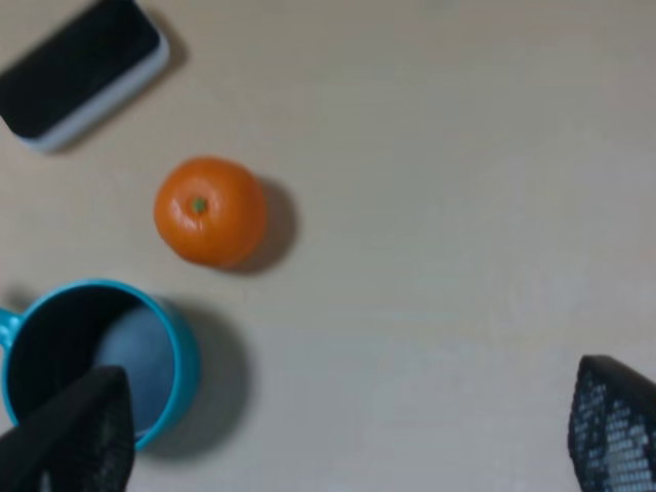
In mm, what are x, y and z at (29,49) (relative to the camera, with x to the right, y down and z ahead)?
(-215, -141, 450)

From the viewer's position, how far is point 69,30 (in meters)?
0.449

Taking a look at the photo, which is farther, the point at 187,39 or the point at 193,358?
the point at 187,39

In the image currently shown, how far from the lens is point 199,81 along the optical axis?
0.480m

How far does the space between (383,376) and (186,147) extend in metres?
0.225

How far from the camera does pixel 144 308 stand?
45.9cm

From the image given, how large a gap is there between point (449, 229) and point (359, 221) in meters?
0.066

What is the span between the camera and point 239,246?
1.369 feet

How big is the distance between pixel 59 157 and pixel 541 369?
0.386m

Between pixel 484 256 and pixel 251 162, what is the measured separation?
0.185 metres

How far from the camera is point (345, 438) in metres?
0.438

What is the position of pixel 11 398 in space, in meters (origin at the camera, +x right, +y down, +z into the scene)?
(-0.197, 0.094, 0.390)

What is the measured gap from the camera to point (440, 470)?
0.431 m

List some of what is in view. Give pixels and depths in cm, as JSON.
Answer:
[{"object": "orange fruit", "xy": [210, 210], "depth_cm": 40.4}, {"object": "pot", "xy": [97, 355], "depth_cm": 45.6}]

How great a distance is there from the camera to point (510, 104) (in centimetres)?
46.3

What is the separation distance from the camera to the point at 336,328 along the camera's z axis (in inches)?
17.69
